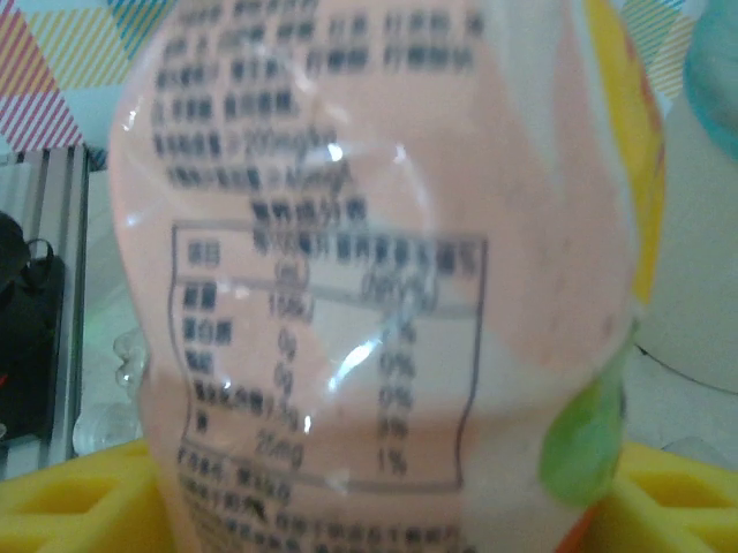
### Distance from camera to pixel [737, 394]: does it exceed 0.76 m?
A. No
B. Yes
A.

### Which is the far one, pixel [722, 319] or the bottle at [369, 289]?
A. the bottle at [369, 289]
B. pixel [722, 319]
B.

